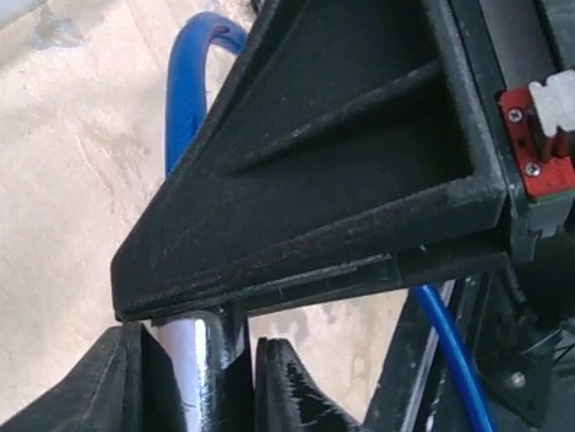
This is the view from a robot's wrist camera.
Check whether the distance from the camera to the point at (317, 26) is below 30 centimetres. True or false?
true
